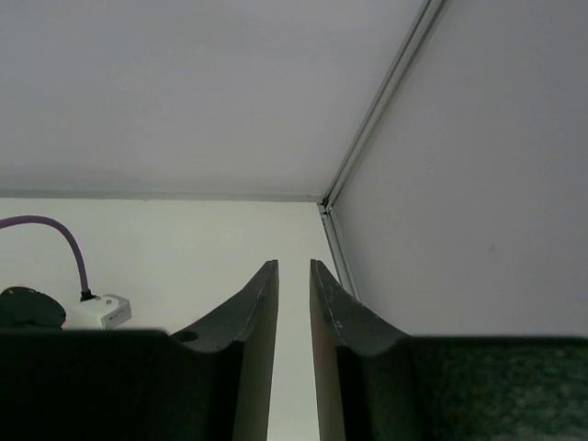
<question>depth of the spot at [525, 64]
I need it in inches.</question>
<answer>The camera is 17.4 in from the spot at [525, 64].</answer>
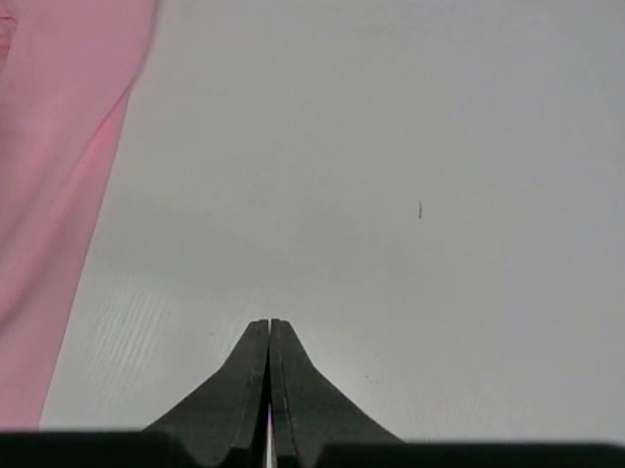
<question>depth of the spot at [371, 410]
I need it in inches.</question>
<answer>The camera is 18.0 in from the spot at [371, 410].</answer>
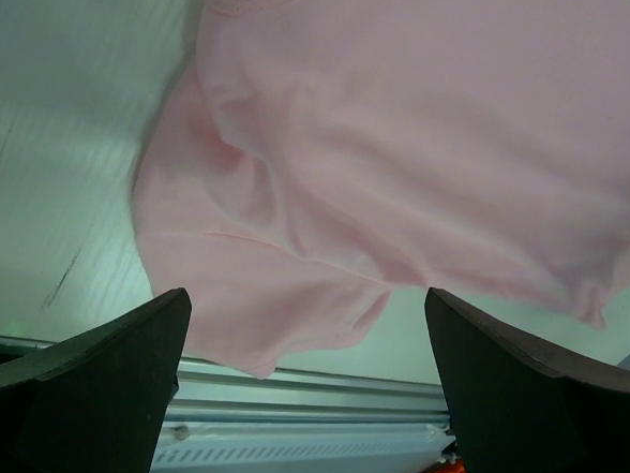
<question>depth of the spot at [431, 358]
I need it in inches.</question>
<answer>The camera is 16.2 in from the spot at [431, 358].</answer>
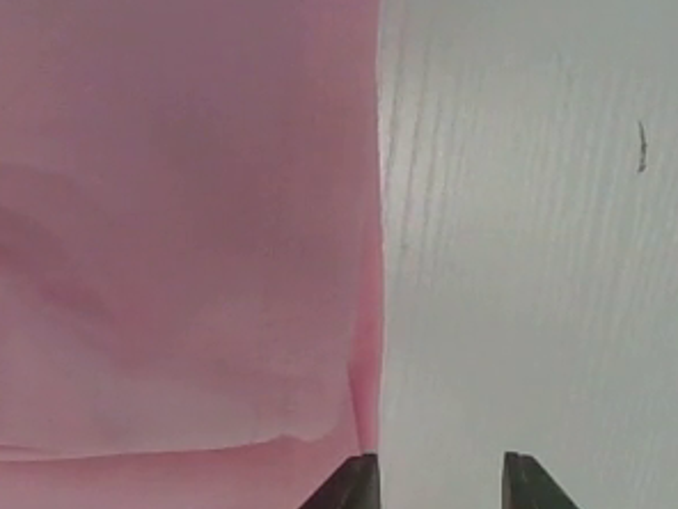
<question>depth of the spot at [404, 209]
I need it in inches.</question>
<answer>The camera is 9.4 in from the spot at [404, 209].</answer>
